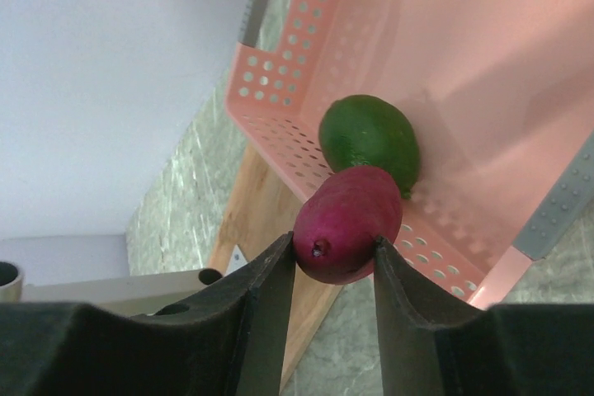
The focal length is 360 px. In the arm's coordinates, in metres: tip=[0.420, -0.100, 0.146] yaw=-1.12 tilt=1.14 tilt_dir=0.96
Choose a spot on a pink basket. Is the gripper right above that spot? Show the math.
Pink basket: at (505, 74)
Going straight down, the gripper lands at: (483, 230)
Offset right in the picture ≈ 0.018 m
Offset up in the picture ≈ 0.099 m
Picture right, in the arm's axes = (cos(yaw), sin(yaw)) = (cos(-1.12), sin(-1.12)) = (0.436, -0.900)
Picture up, in the arm's axes = (-sin(yaw), cos(yaw)) = (0.900, 0.436)
Move = offset right * picture right + offset up * picture up = 0.018 * (0.436, -0.900) + 0.099 * (0.900, 0.436) = (0.097, 0.027) m
New position = tip + move = (0.420, -0.100) + (0.097, 0.027) = (0.517, -0.073) m
Length of the move = sqrt(0.097^2 + 0.027^2) = 0.101 m
Lined up (within 0.02 m)? 0.101 >= 0.02, so no
